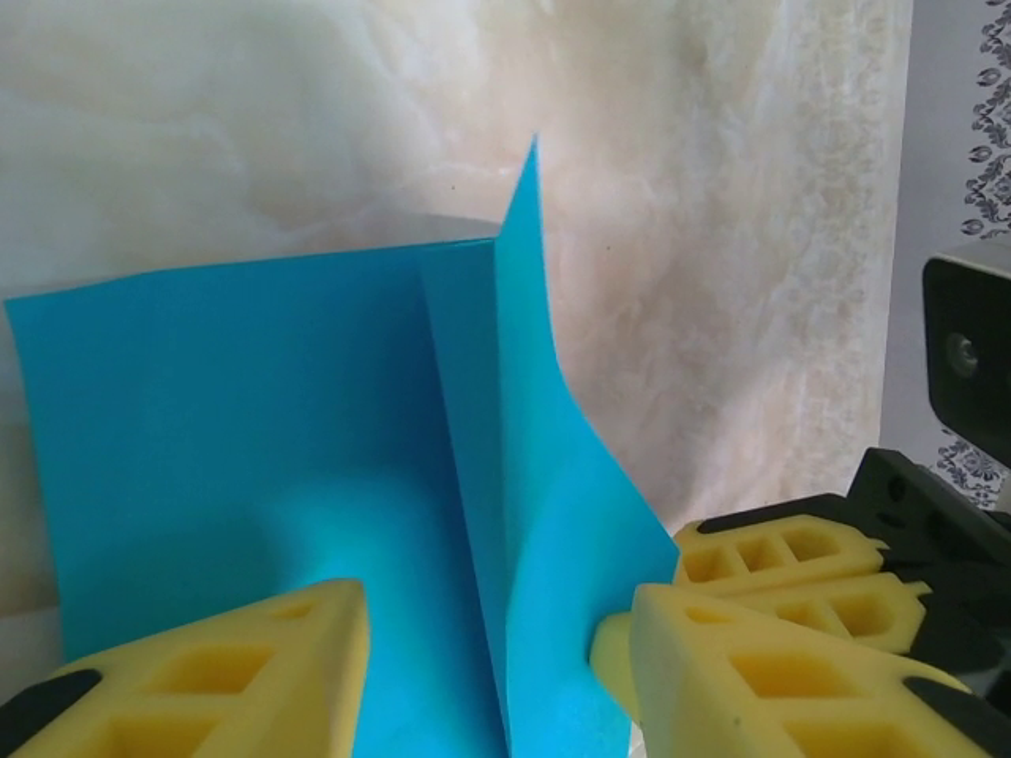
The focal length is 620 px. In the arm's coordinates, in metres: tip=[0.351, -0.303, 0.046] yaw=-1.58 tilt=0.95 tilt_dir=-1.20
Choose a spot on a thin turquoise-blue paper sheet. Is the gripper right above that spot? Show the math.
Thin turquoise-blue paper sheet: pixel (258, 430)
Where the gripper would land: (374, 561)
Offset right in the image: about -0.021 m
Offset up in the image: about 0.028 m
Image right, in the arm's axes = (cos(yaw), sin(yaw)) = (cos(-1.58), sin(-1.58)) = (-0.009, -1.000)
Image up, in the arm's axes = (-sin(yaw), cos(yaw)) = (1.000, -0.009)
Move = offset right * image right + offset up * image up = -0.021 * (-0.009, -1.000) + 0.028 * (1.000, -0.009) = (0.028, 0.021) m
Target = tip + move = (0.351, -0.303) + (0.028, 0.021) = (0.379, -0.282) m
Length of the move = sqrt(0.028^2 + 0.021^2) = 0.035 m
Lined up (within 0.02 m)? 0.035 >= 0.02, so no
